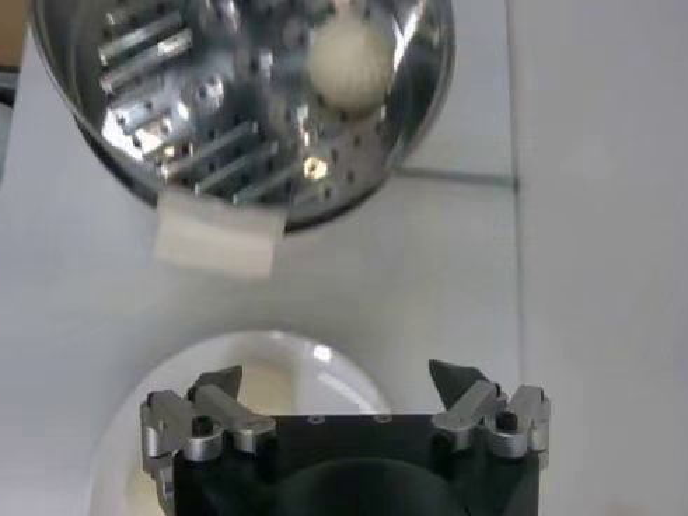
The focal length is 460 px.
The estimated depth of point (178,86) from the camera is 367 millimeters.
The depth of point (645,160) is 427 millimeters.
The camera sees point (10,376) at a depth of 423 millimeters.
